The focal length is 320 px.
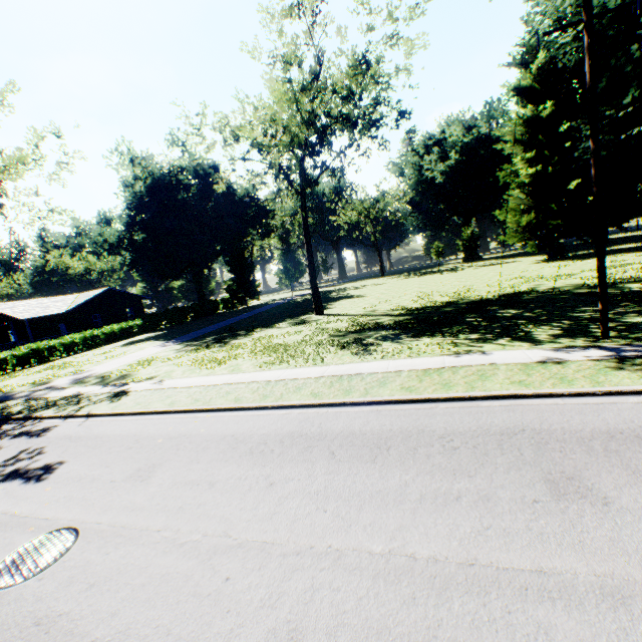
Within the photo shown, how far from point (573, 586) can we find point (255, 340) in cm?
1911

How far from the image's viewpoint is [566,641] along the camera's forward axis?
2871 mm

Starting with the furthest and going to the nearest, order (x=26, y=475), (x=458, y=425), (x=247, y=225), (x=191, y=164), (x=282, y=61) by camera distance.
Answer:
(x=247, y=225) → (x=191, y=164) → (x=282, y=61) → (x=26, y=475) → (x=458, y=425)

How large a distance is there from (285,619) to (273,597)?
32 cm

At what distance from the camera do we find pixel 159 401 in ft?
38.1

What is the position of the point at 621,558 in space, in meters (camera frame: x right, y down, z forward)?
(3.26, 2.57, 3.48)

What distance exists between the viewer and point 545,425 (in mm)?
6102

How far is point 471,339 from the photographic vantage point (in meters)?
12.4

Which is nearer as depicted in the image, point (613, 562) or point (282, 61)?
point (613, 562)

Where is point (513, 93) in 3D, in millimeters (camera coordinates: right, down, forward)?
(21562, -25503, 36031)

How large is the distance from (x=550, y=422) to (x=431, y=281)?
3459 centimetres

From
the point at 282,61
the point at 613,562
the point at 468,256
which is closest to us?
the point at 613,562

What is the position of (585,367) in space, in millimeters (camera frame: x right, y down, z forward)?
(6562, 1158, 7969)

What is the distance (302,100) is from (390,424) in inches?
965

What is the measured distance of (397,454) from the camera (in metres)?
6.04

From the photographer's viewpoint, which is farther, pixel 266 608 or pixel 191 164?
pixel 191 164

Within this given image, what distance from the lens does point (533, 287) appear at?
70.3 feet

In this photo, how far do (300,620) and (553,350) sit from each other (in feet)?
31.4

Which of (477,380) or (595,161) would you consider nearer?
(477,380)

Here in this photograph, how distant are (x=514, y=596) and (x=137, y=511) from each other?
232 inches

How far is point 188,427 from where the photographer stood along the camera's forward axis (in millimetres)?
9125

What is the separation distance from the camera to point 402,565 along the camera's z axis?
152 inches

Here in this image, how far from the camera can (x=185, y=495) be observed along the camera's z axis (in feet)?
19.8
